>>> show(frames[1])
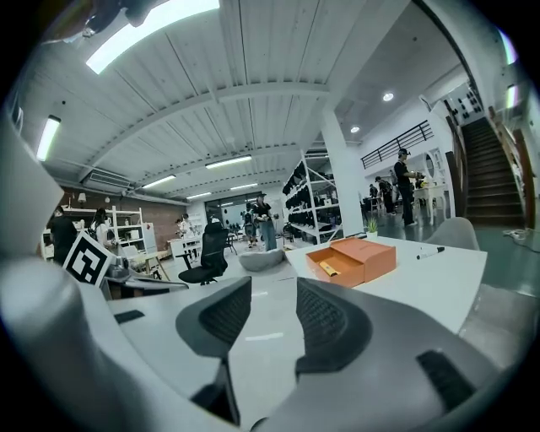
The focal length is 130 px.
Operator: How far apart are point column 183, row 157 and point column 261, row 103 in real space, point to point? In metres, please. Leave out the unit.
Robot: 2.53
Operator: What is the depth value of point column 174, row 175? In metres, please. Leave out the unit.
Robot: 3.15
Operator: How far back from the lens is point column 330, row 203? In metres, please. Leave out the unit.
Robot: 2.08
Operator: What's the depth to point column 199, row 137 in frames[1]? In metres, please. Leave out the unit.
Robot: 2.36
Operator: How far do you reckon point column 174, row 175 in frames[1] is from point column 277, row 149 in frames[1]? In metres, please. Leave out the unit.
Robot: 3.15
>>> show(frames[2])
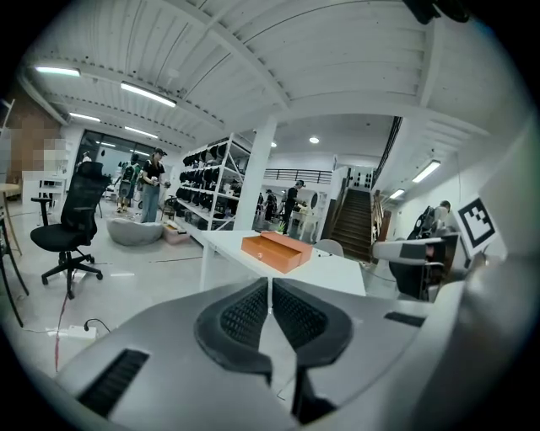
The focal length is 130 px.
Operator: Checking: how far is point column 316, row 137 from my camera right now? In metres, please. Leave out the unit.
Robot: 6.51
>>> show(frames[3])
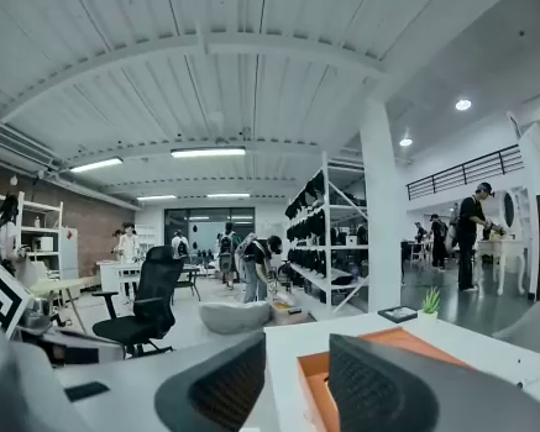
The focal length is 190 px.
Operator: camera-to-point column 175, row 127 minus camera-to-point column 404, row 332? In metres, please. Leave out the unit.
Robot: 2.63
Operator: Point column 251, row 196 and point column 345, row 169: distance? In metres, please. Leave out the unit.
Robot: 3.66
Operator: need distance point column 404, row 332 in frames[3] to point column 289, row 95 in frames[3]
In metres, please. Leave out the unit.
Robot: 2.74
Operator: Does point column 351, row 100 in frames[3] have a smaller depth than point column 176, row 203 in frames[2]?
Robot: yes
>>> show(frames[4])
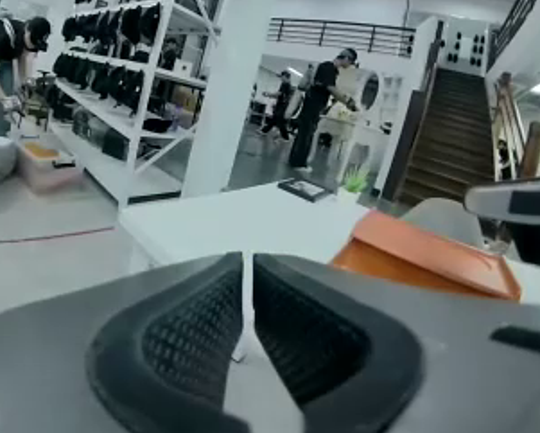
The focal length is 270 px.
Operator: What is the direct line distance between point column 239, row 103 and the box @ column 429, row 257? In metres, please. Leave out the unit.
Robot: 1.68
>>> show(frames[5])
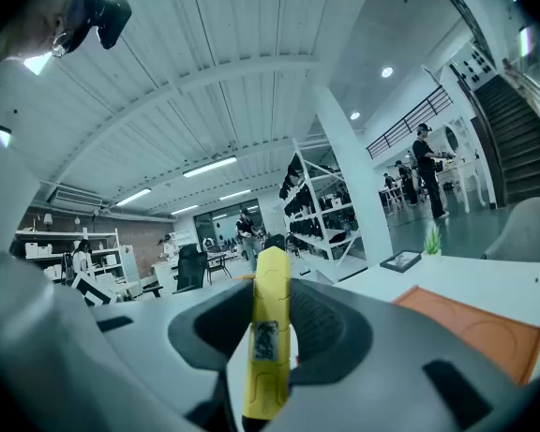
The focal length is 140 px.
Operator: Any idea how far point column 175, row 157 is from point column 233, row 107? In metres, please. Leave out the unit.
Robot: 1.78
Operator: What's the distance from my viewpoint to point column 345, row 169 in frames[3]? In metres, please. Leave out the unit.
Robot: 1.96
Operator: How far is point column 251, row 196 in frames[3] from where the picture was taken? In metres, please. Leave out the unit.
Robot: 5.36
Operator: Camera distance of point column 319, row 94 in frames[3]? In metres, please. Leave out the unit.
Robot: 2.23
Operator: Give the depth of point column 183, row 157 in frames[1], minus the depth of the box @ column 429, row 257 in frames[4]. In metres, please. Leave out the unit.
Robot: 2.53
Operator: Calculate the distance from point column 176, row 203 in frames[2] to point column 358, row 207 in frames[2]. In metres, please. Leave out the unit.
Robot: 6.84
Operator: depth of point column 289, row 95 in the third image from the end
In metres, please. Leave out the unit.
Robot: 2.31
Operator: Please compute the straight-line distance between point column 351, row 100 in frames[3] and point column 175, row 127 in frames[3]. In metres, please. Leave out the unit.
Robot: 2.74
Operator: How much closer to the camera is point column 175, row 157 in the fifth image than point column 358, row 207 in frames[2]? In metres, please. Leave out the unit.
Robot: 2.34
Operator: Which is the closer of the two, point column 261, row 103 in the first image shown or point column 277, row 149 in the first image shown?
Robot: point column 261, row 103 in the first image shown
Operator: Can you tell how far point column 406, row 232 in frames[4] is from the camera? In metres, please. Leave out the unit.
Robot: 0.45
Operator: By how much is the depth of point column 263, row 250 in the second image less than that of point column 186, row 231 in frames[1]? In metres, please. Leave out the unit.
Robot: 3.54
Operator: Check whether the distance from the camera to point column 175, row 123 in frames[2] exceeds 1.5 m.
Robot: yes
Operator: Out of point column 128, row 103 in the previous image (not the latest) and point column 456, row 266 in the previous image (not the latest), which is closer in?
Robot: point column 456, row 266 in the previous image (not the latest)
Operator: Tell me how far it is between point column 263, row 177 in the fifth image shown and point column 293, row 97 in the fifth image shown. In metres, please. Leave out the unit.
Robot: 3.27
